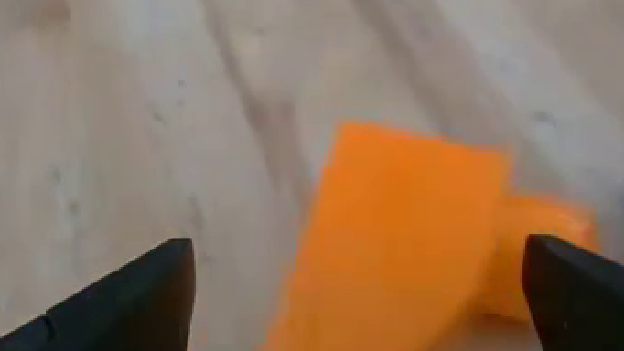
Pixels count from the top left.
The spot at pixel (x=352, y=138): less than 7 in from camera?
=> yes
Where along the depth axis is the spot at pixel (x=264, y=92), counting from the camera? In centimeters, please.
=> 18.1 cm
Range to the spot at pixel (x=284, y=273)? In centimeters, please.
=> 14.9 cm
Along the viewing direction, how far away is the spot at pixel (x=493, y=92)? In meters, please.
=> 0.172 m
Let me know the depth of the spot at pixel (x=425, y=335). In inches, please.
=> 4.2 in
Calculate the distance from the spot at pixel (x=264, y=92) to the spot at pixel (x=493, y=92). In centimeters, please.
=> 6.8 cm
